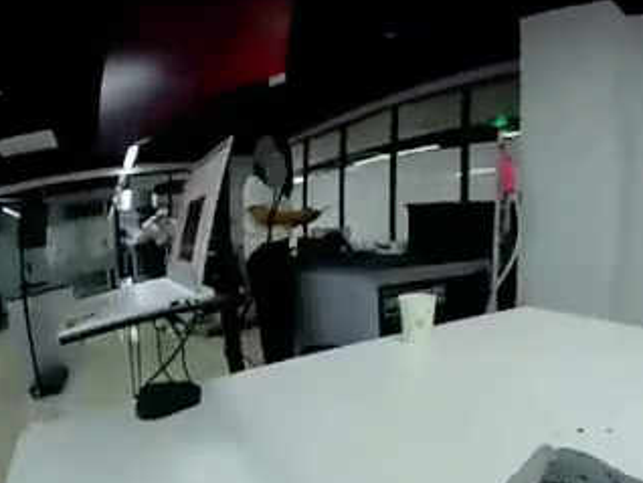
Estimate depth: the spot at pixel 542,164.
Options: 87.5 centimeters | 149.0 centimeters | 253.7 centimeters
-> 253.7 centimeters
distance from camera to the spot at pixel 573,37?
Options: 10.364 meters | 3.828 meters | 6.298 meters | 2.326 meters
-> 2.326 meters
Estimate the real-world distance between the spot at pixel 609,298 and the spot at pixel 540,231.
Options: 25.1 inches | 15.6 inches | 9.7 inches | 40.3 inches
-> 25.1 inches
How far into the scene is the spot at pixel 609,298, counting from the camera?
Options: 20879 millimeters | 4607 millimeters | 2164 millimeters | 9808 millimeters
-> 2164 millimeters
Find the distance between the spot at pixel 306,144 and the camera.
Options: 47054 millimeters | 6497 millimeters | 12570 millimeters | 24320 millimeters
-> 6497 millimeters
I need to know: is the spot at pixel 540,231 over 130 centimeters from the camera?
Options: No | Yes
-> Yes
